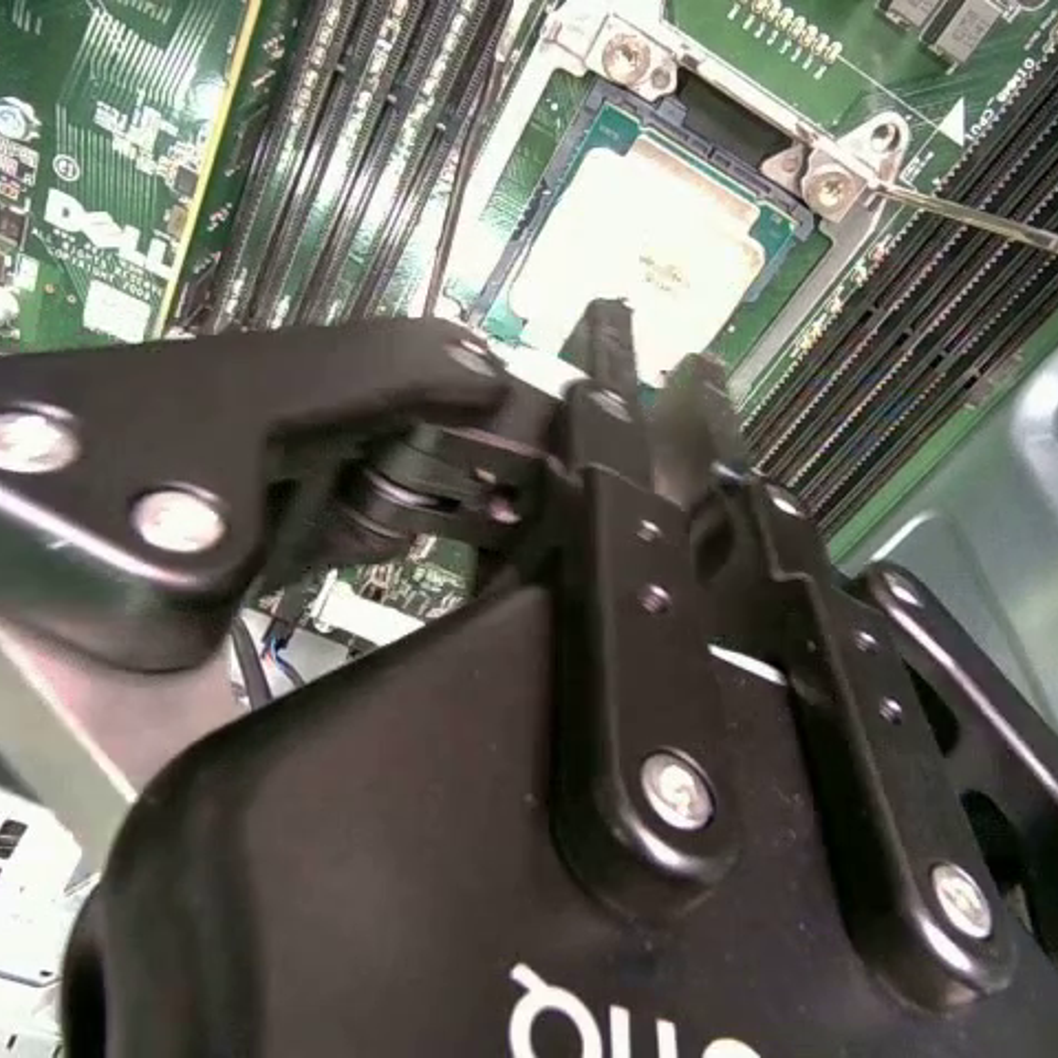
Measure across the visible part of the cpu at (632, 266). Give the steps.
Physical span ≈ 4.3 cm
Endpoints: (552, 213), (722, 326)
Span in pixels = √((722 − 552)² + (326 − 213)²) = 204 px
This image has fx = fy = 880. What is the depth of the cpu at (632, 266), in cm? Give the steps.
Depth = focal length × physical span / span in pixels = 880 × 4.3 / 204 = 18.5 cm
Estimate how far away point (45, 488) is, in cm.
6.5
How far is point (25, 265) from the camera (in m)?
0.191
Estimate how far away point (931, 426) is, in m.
0.207
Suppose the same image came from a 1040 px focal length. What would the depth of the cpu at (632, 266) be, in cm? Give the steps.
Depth = focal length × physical span / span in pixels = 1040 × 4.3 / 204 = 21.9 cm
